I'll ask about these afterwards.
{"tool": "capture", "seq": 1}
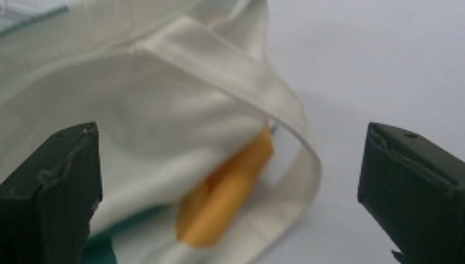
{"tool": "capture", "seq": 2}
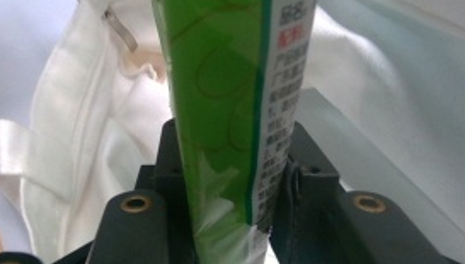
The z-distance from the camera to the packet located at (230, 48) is 5 centimeters.
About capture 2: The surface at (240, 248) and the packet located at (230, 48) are 5 centimeters apart.
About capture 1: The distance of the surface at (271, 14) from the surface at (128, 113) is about 21 centimeters.
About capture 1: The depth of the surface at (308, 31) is 34 centimeters.
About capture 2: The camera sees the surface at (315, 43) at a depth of 19 centimeters.
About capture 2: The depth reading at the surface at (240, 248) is 8 centimeters.
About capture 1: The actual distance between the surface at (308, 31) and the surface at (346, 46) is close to 4 centimeters.
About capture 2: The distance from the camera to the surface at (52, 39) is 35 centimeters.
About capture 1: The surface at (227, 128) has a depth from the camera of 21 centimeters.
